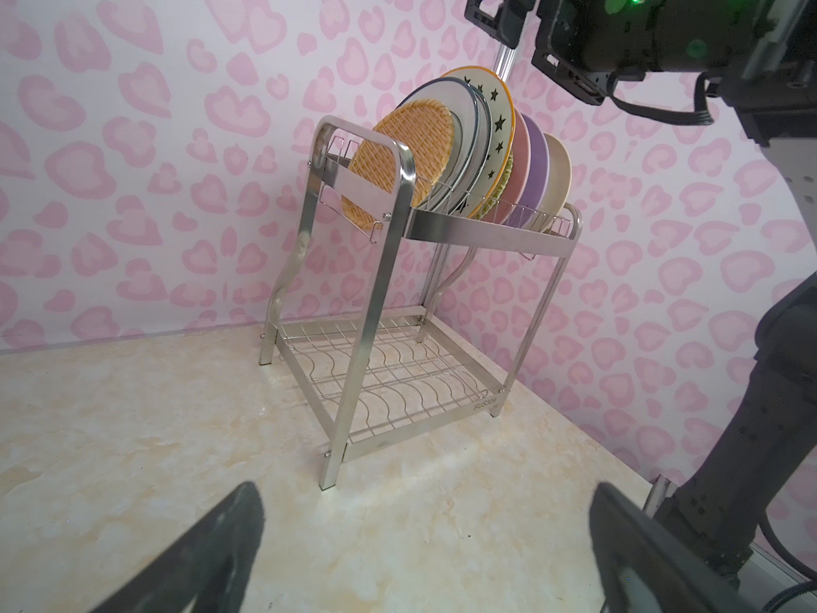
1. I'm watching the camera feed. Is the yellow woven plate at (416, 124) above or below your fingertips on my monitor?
Above.
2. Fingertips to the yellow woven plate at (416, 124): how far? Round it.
Roughly 17 in.
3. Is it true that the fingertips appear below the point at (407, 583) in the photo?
No.
